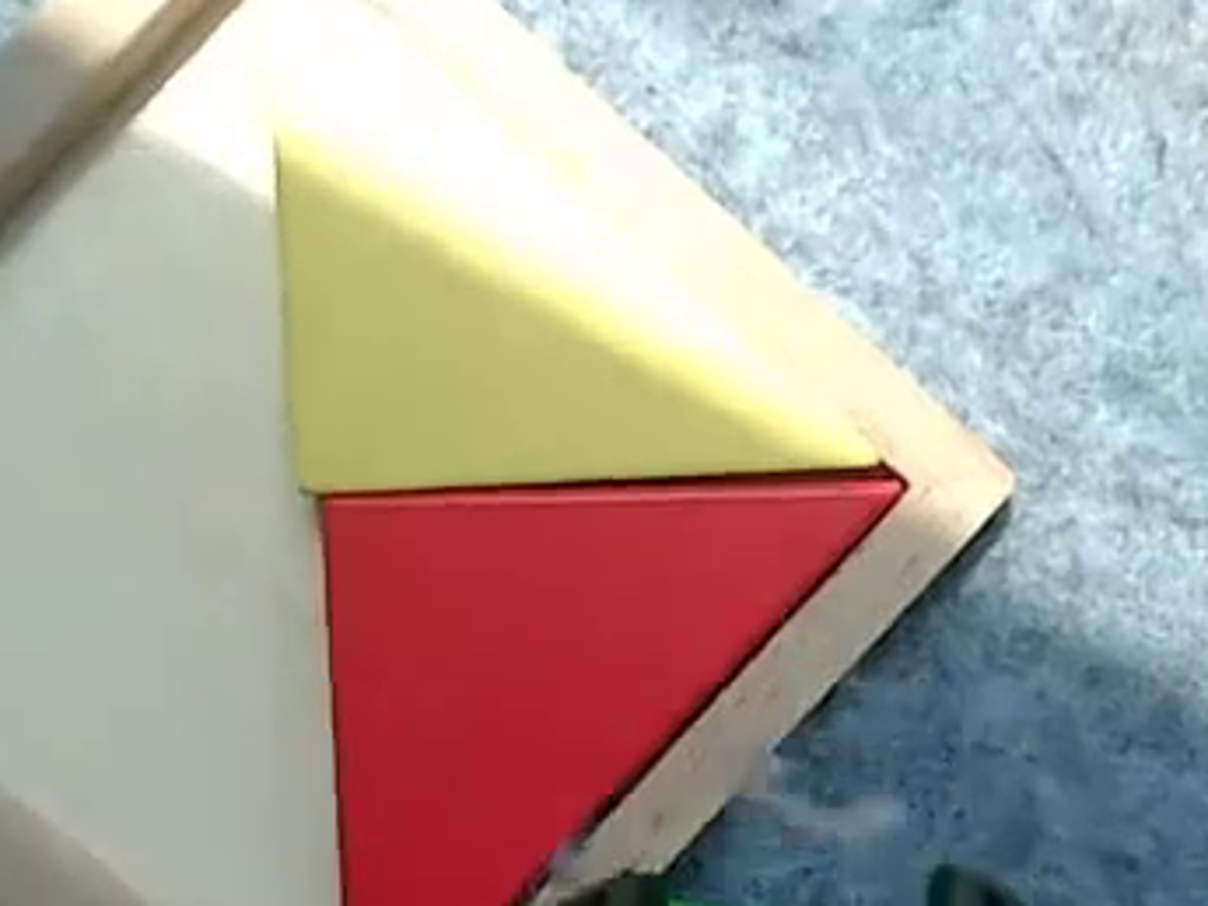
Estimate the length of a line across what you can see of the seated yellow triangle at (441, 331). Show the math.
Real span ≈ 4.6 cm
Endpoints: (306, 484), (569, 188)
Apparent span = sqrt((569 - 306)^2 + (484 - 188)^2) = 396 px
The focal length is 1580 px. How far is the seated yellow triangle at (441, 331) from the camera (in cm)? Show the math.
Depth = focal length * real span / apparent span = 1580 * 4.6 / 396 = 18.4 cm
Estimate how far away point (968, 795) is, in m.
0.198
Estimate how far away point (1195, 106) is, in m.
0.196
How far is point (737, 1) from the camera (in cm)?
19.3
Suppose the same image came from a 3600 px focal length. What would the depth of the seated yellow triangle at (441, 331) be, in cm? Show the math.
Depth = focal length * real span / apparent span = 3600 * 4.6 / 396 = 41.8 cm
